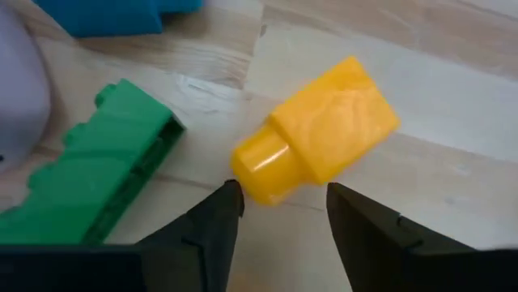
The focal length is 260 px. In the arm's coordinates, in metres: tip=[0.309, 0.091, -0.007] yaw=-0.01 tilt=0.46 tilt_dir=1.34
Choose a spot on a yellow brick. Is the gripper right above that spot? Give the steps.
Yellow brick: at (316, 142)
Going straight down, the gripper lands at: (284, 191)
Error right in the picture ≈ 0.007 m
Error up in the picture ≈ 0.018 m
Picture right, in the arm's axes = (cos(yaw), sin(yaw)) = (cos(-0.01), sin(-0.01)) = (1.000, -0.010)
Picture up, in the arm's axes = (-sin(yaw), cos(yaw)) = (0.010, 1.000)
Move = error right × picture right + error up × picture up = 0.007 × (1.000, -0.010) + 0.018 × (0.010, 1.000) = (0.007, 0.018) m
Target = tip + move = (0.309, 0.091) + (0.007, 0.018) = (0.316, 0.109) m
Distance to move = √(0.007² + 0.018²) = 0.019 m
Lined up (within 0.02 m)? 0.019 < 0.02, so yes
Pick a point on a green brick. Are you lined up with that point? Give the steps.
Green brick: at (89, 178)
Going straight down, the gripper lands at: (284, 191)
Error right in the picture ≈ -0.065 m
Error up in the picture ≈ 0.005 m
Picture right, in the arm's axes = (cos(yaw), sin(yaw)) = (cos(-0.01), sin(-0.01)) = (1.000, -0.010)
Picture up, in the arm's axes = (-sin(yaw), cos(yaw)) = (0.010, 1.000)
Move = error right × picture right + error up × picture up = -0.065 × (1.000, -0.010) + 0.005 × (0.010, 1.000) = (-0.065, 0.006) m
Target = tip + move = (0.309, 0.091) + (-0.065, 0.006) = (0.244, 0.097) m
Distance to move = √((-0.065)² + 0.006²) = 0.065 m
Lined up (within 0.02 m)? 0.065 ≥ 0.02, so no
